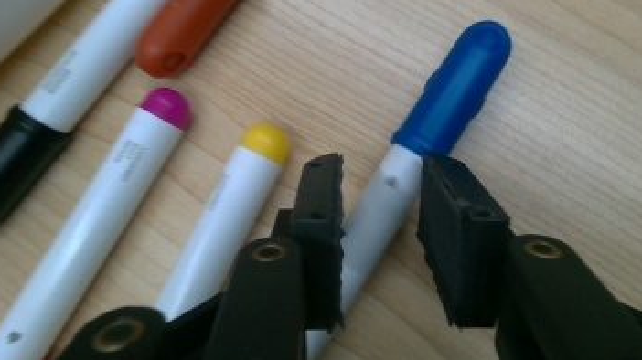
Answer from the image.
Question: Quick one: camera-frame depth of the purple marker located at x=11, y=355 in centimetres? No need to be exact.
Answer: 11 centimeters

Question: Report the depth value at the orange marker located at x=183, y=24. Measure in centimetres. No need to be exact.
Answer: 12 centimeters

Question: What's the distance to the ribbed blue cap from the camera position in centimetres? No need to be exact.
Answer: 11 centimeters

